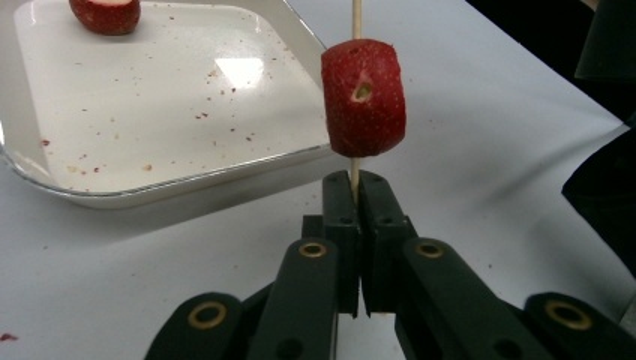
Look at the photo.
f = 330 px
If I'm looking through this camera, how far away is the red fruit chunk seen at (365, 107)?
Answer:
The distance between the lens and the red fruit chunk seen at (365, 107) is 7.9 centimeters.
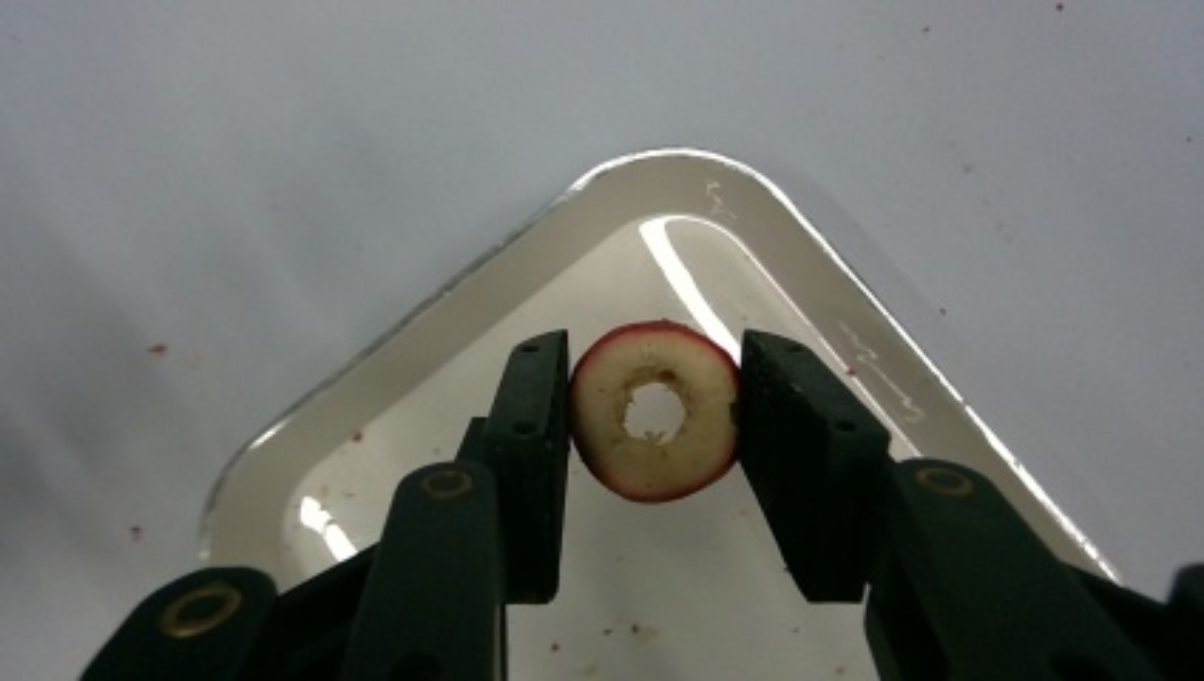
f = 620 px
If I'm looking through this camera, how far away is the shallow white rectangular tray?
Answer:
The distance between the lens and the shallow white rectangular tray is 14.2 centimeters.
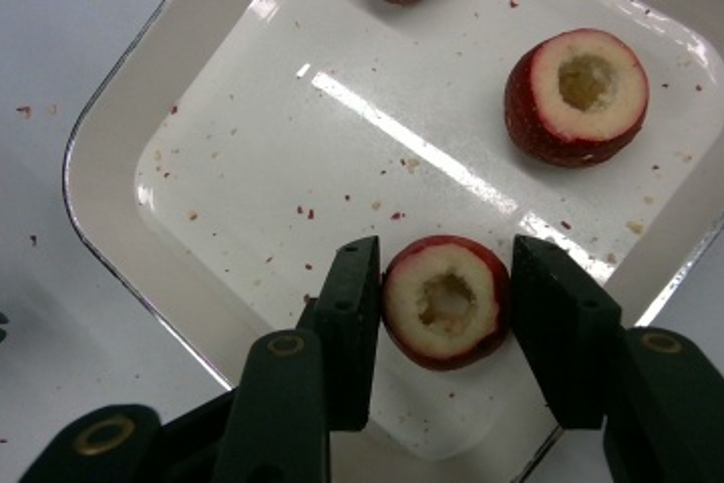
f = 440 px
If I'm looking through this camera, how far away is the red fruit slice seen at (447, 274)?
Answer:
The distance between the lens and the red fruit slice seen at (447, 274) is 8.3 centimeters.
